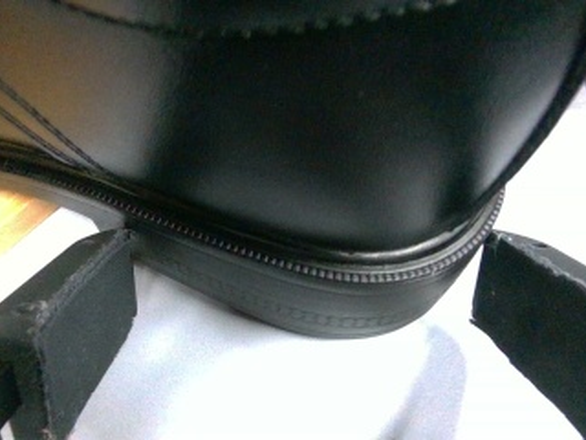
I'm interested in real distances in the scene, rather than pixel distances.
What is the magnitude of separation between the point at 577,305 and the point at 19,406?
0.308 ft

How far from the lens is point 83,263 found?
72 mm

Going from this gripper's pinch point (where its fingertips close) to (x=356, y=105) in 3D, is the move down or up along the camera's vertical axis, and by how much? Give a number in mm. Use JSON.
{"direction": "up", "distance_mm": 25}

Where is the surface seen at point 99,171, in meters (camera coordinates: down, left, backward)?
(-0.010, 0.042, -0.083)

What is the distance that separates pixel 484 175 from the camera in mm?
69

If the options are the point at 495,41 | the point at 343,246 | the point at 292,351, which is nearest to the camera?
the point at 495,41

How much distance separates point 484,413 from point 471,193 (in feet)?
0.217

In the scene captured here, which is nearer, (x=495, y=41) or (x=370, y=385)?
(x=495, y=41)

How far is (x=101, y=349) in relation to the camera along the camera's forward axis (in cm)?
7.7

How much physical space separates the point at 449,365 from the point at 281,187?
73mm

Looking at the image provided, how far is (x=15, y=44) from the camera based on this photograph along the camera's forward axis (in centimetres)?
6.3

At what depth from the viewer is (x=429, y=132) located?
6.7 cm

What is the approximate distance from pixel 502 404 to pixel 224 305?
0.075 meters

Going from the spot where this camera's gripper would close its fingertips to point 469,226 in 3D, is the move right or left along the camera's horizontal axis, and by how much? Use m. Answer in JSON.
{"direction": "right", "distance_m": 0.033}

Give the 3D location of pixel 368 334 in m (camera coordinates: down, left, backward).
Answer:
(0.028, -0.018, -0.097)

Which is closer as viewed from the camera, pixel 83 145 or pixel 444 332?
pixel 83 145

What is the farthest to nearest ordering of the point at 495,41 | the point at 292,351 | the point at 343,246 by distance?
1. the point at 292,351
2. the point at 343,246
3. the point at 495,41

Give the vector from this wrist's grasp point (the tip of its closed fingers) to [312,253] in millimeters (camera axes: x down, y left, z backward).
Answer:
(-1, -1, 36)

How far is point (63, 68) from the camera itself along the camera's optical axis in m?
0.063

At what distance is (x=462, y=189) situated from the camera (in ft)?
0.231

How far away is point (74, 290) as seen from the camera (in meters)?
0.066

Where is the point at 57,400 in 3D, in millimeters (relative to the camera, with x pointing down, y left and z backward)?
(30, 39, -63)

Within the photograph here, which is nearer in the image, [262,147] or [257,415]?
[262,147]

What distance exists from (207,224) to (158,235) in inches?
0.47

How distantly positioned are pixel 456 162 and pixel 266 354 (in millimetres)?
67

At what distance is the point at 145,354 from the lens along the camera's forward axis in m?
0.094

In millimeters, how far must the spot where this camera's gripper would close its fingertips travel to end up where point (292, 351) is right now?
29
